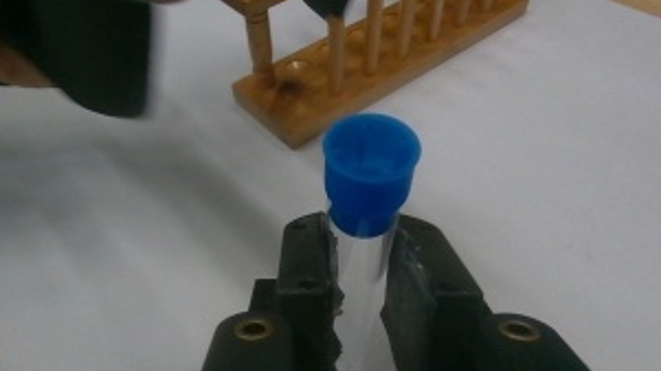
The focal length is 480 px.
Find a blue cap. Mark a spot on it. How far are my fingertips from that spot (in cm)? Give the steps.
Where the fingertips would meet: at (348, 258), depth ≈ 11.2 cm
Blue cap: at (372, 143), depth ≈ 6.8 cm
Forward = object depth − fingertip depth = 6.8 − 11.2 = -4.4 cm
Right of the fingertips ≈ 0.0 cm
Down from the fingertips ≈ -1.9 cm
Straight-line distance = √(forward² + right² + down²) = √((-4.4)² + 0.0² + (-1.9)²) = 4.8 cm
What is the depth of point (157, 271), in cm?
25.0
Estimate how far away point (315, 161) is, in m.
0.295
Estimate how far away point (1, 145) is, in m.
0.317
